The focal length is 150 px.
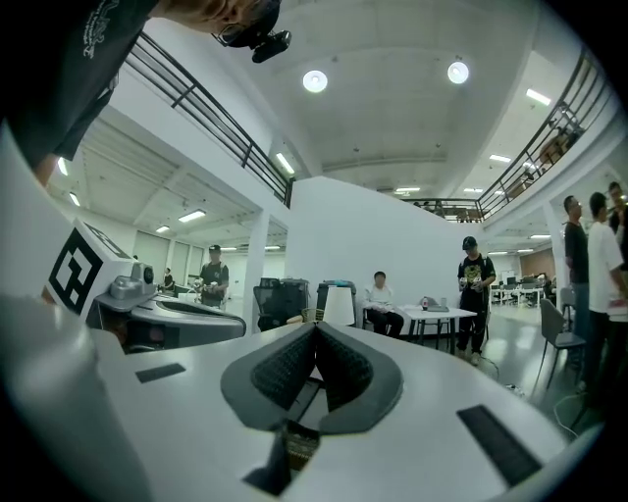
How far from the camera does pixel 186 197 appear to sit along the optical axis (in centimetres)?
249.9

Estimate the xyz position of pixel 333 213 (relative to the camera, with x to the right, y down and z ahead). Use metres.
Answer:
(0.382, -0.810, 3.167)

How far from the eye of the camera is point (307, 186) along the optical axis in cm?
352.2

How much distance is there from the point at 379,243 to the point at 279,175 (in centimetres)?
285.0

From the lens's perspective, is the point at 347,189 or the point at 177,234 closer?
the point at 347,189

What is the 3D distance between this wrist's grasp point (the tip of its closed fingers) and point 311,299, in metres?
2.94

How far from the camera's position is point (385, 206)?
2.85 metres

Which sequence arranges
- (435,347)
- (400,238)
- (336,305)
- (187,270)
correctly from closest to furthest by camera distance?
1. (336,305)
2. (435,347)
3. (400,238)
4. (187,270)

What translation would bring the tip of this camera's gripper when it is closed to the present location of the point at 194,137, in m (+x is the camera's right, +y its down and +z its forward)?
(-1.543, -1.503, 1.210)

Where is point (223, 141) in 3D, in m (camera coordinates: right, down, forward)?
(-1.489, -1.759, 1.857)

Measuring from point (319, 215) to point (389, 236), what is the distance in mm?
1539

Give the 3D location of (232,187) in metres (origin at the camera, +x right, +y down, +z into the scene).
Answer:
(-1.278, -0.962, 2.009)

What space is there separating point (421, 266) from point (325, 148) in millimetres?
5391

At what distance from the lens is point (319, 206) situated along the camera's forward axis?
10.837ft

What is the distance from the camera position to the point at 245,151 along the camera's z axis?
7.772 feet

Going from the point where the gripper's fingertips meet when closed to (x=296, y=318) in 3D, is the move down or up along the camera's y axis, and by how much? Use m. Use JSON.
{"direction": "down", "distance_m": 0.830}

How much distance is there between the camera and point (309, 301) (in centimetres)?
288.8

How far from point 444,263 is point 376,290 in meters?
1.53

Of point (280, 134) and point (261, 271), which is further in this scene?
point (280, 134)

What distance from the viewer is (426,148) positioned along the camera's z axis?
431.1 centimetres

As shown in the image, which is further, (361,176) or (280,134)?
(361,176)

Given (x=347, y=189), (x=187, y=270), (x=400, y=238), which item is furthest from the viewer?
(x=187, y=270)

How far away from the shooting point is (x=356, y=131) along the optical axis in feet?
14.18

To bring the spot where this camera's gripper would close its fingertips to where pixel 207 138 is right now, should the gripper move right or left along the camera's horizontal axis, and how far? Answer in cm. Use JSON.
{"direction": "left", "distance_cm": 147.5}

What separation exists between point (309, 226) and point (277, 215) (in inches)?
29.52

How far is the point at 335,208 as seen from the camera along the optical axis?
3.18m

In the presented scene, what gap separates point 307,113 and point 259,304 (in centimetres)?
543.9
